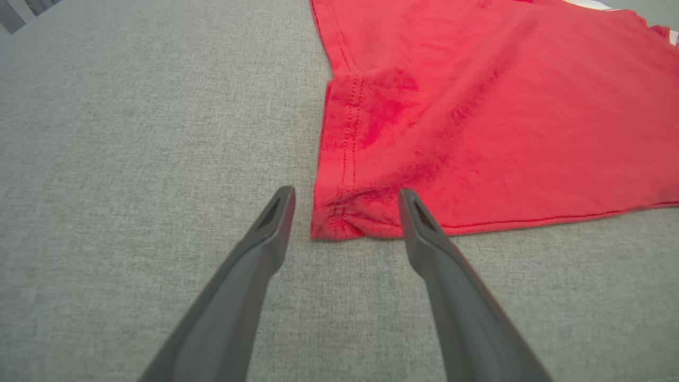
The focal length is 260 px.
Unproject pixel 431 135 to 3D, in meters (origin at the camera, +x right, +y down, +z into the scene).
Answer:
(0.050, -0.025, 0.138)

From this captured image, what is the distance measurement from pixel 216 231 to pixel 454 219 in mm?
116

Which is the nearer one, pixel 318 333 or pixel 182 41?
pixel 318 333

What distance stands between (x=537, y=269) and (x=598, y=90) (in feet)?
0.55

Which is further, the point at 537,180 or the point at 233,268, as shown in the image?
the point at 537,180

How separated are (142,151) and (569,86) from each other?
293 millimetres

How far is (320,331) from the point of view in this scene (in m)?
0.11

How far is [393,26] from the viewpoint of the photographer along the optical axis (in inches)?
8.54

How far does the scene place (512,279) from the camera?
12.2 cm

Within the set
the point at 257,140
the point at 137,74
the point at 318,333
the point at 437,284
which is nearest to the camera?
the point at 437,284

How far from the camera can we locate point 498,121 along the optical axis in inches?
6.51

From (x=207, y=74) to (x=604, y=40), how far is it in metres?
0.38

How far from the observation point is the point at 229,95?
0.16 m

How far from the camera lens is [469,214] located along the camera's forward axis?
0.429ft

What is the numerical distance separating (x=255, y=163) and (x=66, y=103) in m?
0.13

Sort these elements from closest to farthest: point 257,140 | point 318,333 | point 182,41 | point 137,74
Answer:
point 318,333, point 257,140, point 137,74, point 182,41

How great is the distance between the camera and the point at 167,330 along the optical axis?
0.342 ft

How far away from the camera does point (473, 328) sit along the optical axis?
5.2cm

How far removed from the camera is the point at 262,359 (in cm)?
10.3

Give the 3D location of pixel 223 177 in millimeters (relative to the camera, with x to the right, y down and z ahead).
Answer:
(-60, -2, 134)

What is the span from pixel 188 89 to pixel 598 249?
10.03 inches

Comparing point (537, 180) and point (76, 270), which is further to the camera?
point (537, 180)

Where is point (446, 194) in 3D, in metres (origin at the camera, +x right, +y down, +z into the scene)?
(0.056, 0.007, 0.135)
